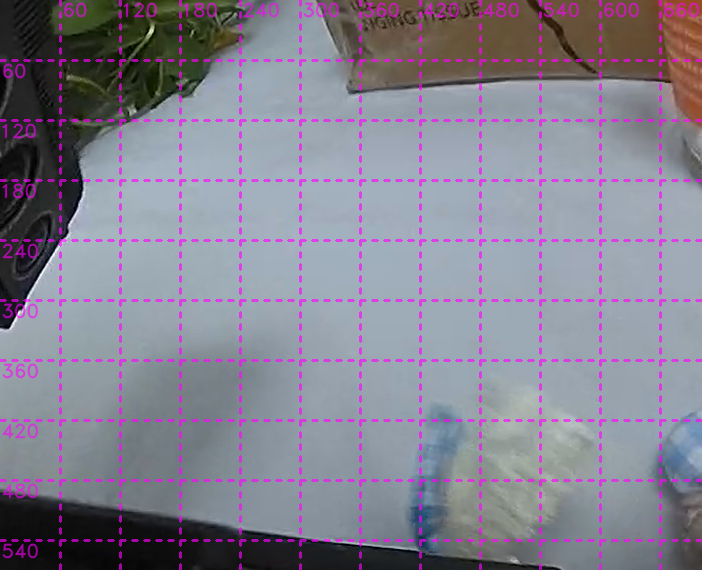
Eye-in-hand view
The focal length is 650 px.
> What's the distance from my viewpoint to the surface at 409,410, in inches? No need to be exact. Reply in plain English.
I'd estimate 7 inches.
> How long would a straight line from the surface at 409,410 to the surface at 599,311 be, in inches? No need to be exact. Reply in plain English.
That's roughly 2 inches.
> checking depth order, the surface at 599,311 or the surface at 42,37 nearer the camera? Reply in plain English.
That's the surface at 42,37.
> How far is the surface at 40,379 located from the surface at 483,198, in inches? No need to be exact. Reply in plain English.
About 9 inches apart.
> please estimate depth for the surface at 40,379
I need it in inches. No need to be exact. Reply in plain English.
The depth is 11 inches.
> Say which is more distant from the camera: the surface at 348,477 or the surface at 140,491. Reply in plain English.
The surface at 140,491 is more distant.
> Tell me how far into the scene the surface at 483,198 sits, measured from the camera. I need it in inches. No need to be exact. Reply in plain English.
The depth is 9 inches.
